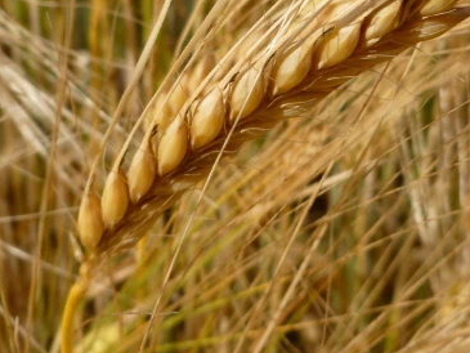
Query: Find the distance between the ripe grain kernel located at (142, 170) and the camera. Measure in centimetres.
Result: 17.6 centimetres
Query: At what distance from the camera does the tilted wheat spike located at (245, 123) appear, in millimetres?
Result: 178 millimetres
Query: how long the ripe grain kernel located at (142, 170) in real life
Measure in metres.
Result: 0.010 metres
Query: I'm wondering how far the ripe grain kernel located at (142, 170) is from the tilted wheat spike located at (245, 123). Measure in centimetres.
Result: 1.6 centimetres
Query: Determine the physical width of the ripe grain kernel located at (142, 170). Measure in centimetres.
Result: 0.4 centimetres
